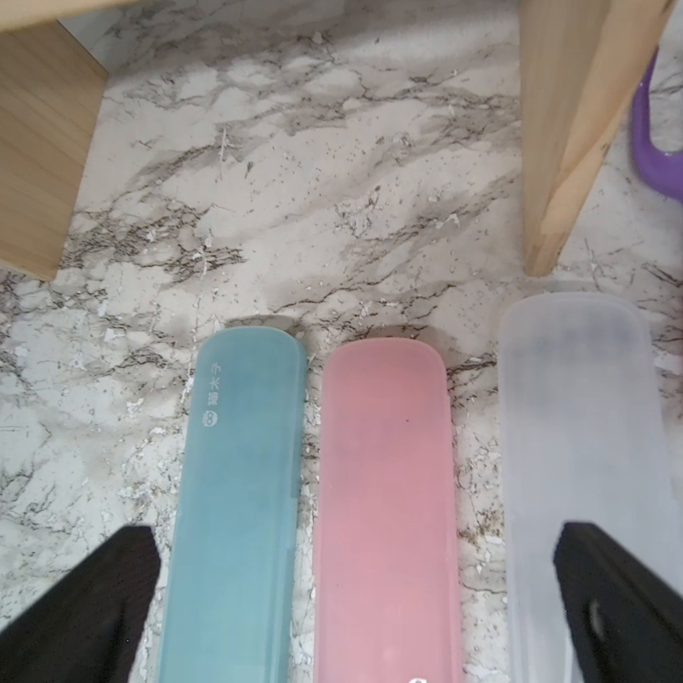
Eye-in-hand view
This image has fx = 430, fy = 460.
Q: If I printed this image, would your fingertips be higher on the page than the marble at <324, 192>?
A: No.
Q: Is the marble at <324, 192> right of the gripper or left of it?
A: Left.
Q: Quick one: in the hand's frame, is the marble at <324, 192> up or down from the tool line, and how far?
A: Jog 0.017 metres up.
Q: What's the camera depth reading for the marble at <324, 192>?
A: Its depth is about 0.318 metres.
